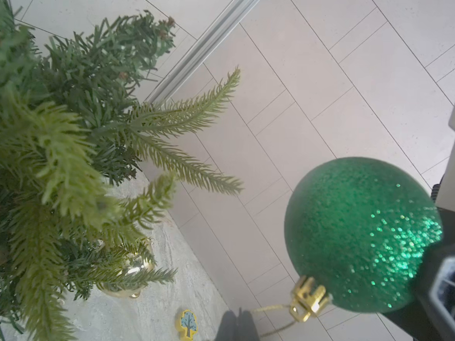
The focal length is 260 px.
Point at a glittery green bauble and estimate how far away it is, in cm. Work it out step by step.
Position in the image: (361, 224)
Edge pixels: (331, 293), (390, 164)
Span in pixels = sqrt((390 - 331)^2 + (293 - 164)^2) = 142 px
Real span ≈ 5.1 cm
Depth = focal length * real span / span in pixels = 260 * 5.1 / 142 = 9.3 cm
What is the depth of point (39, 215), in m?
0.13
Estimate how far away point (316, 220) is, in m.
0.10
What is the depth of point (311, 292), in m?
0.10
